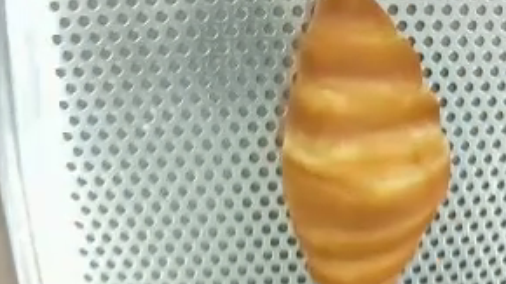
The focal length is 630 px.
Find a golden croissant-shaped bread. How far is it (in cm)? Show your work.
Pixel: (367, 152)
Edges: (283, 155), (449, 155)
Size in pixels = 449 − 283 = 166 px
Physical size ≈ 6.6 cm
Depth = focal length × physical size / size in pixels = 630 × 6.6 / 166 = 25.0 cm
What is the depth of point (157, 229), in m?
0.28
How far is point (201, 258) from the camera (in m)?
0.29
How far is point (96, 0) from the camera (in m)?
0.25
